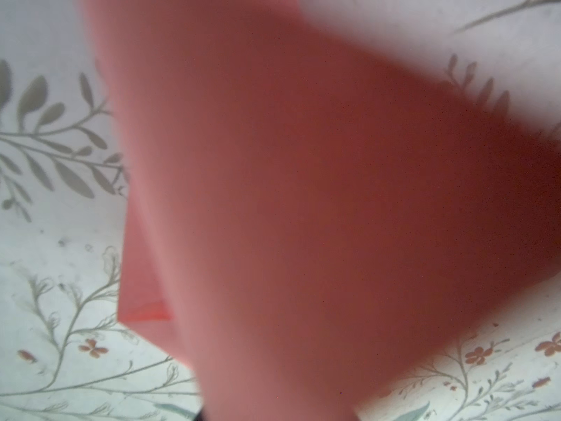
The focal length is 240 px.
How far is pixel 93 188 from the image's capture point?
0.255 feet

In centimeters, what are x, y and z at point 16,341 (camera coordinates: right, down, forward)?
(-12.1, 5.6, 10.6)

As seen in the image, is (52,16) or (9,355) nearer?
(52,16)

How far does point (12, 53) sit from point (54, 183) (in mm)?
35

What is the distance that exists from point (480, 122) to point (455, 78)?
15 millimetres

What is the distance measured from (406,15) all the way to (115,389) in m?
0.19

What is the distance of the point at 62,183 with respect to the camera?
3.01 inches

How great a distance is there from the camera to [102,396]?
12.4 cm

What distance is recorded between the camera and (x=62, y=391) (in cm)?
12.1

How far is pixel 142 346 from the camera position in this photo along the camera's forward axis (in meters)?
0.11

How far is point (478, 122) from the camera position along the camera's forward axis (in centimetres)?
7.2

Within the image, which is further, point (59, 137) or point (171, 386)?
point (171, 386)

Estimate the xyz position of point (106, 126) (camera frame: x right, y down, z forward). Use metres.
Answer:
(-0.053, -0.024, 0.070)

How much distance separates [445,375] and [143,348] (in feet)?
0.50

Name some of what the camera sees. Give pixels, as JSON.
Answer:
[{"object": "pink paper", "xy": [324, 219]}]

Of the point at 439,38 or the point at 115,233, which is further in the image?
the point at 115,233

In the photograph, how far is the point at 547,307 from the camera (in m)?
0.11

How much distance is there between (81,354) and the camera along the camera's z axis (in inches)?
4.34
